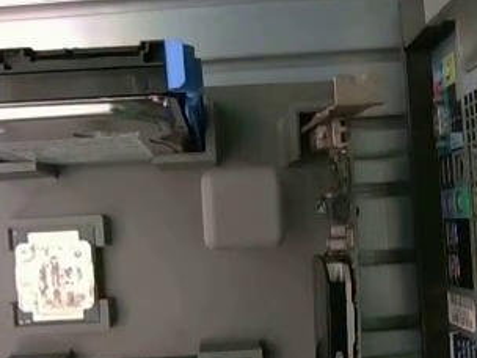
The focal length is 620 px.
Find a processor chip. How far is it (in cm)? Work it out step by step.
Pixel: (55, 261)
Opposite edges: (52, 232), (58, 321)
Apparent span = sqrt((58 - 52)^2 + (321 - 232)^2) = 89 px
True span ≈ 5.0 cm
Distance from the camera = focal length * true span / apparent span = 620 * 5.0 / 89 = 34.8 cm
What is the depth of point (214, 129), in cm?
32.0
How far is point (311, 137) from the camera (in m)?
0.319
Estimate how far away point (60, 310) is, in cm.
34.5
